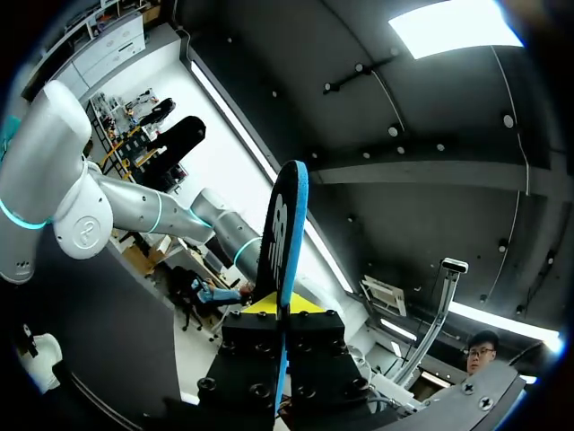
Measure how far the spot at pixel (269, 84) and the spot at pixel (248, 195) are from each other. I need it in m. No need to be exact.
2.1m
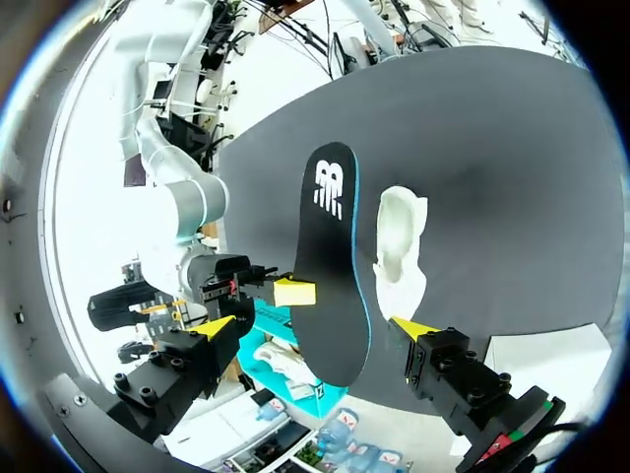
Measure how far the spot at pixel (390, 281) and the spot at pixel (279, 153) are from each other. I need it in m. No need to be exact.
0.5m
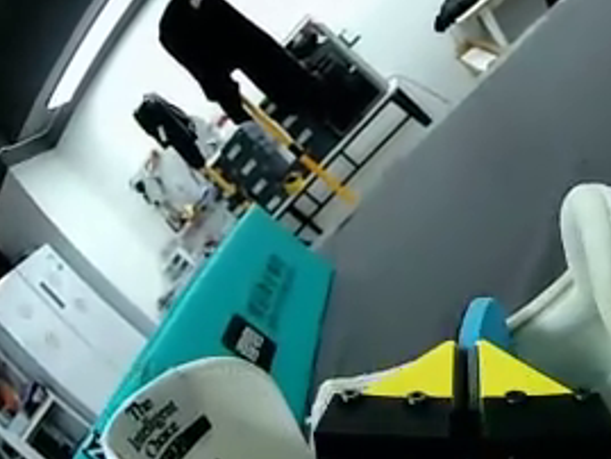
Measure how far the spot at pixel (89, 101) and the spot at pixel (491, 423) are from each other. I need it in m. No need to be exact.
4.0m
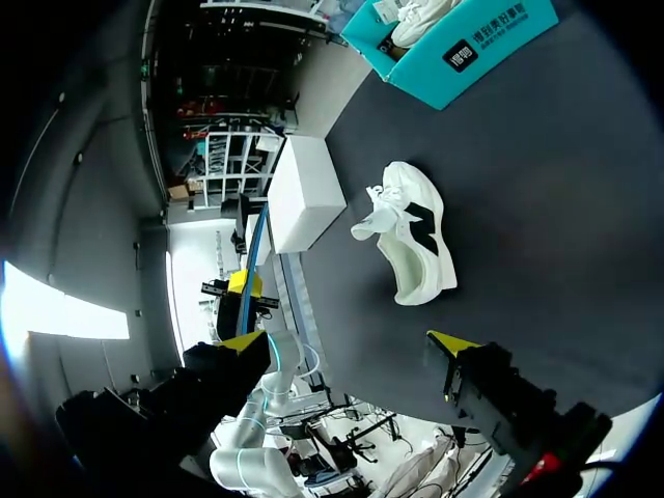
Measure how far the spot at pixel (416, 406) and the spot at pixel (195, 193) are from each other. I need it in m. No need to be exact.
5.5m
